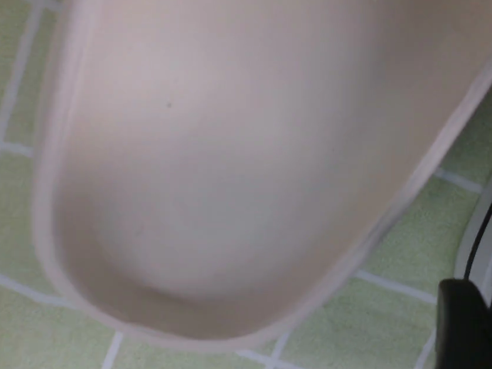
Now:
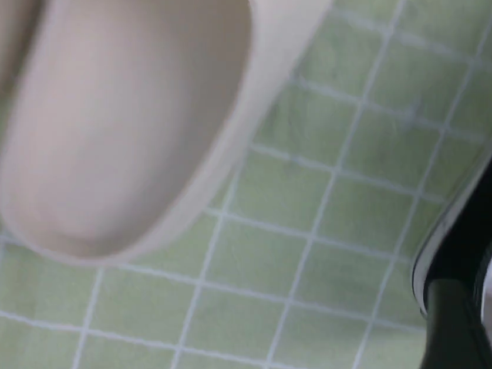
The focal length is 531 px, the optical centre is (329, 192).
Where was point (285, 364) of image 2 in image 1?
out of view
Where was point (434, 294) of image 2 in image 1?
on the gripper
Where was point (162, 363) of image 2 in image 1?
out of view
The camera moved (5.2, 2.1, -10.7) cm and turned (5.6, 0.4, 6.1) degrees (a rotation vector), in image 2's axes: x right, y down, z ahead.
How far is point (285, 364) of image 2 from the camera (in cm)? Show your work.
Match in image 1: out of view, so can't triangulate
Depth by eye ≈ 30.0 cm
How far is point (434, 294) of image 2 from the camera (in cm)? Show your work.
Match in image 1: it moves with the camera, so can't triangulate
Depth by eye ≈ 10.7 cm
